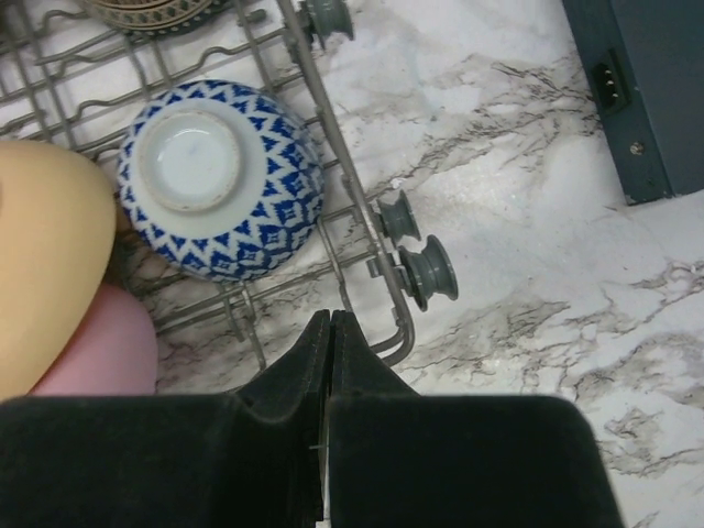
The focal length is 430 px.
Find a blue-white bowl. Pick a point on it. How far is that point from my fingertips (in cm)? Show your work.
Where the fingertips would meet: pixel (338, 323), depth ≈ 14.9 cm
Blue-white bowl: pixel (221, 169), depth ≈ 20.3 cm
Forward = object depth - fingertip depth = 20.3 - 14.9 = 5.4 cm
Right of the fingertips ≈ -5.7 cm
Down from the fingertips ≈ -6.5 cm
Straight-line distance = sqrt(forward^2 + right^2 + down^2) = sqrt(5.4^2 + (-5.7)^2 + (-6.5)^2) = 10.2 cm
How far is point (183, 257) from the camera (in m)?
0.221
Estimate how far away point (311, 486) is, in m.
0.067
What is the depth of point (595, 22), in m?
0.234
